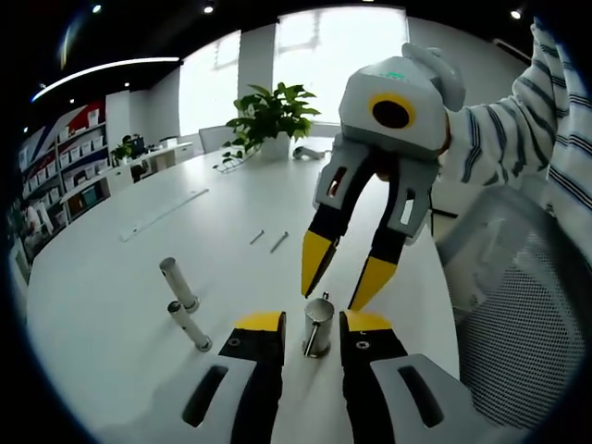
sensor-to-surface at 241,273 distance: 237 mm.
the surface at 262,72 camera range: 2058 mm.
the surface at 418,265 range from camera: 251 mm.
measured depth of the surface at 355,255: 274 mm.
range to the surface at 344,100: 104 mm.
